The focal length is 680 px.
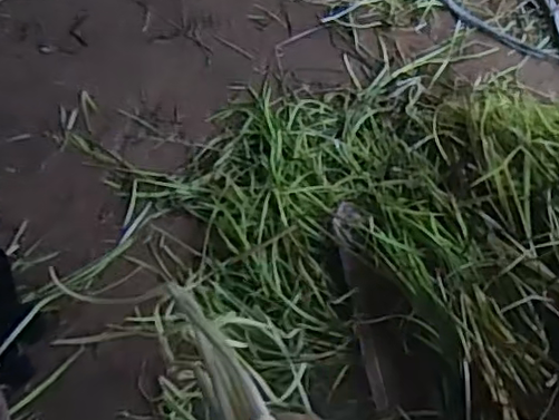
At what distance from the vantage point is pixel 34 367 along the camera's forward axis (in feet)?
2.993

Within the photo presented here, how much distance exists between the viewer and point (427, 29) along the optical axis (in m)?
1.139

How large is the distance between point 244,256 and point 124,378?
203mm

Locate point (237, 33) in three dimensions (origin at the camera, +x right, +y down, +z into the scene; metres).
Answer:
(-0.070, -0.312, 1.206)

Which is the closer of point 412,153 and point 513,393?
point 513,393

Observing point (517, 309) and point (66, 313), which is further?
point (66, 313)

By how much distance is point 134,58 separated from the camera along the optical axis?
121.4cm

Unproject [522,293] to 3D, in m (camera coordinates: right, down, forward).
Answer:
(0.238, 0.083, 0.638)

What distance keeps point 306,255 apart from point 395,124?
280 mm

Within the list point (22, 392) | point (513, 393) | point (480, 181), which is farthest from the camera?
point (22, 392)

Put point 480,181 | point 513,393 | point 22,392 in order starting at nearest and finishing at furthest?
1. point 513,393
2. point 480,181
3. point 22,392

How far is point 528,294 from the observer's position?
634 millimetres

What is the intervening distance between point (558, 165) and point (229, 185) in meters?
0.483

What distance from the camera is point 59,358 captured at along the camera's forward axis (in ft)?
3.014

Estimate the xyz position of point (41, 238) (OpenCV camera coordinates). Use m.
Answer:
(-0.319, 0.036, 1.025)

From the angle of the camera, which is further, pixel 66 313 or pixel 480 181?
pixel 66 313

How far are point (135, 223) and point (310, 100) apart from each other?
0.321 metres

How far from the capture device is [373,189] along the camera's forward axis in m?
0.891

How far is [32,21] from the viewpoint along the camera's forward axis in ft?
4.293

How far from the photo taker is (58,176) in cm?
109.1

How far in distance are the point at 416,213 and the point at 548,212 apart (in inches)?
6.77

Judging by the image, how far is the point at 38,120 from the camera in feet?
3.865

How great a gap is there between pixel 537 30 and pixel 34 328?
34.80 inches
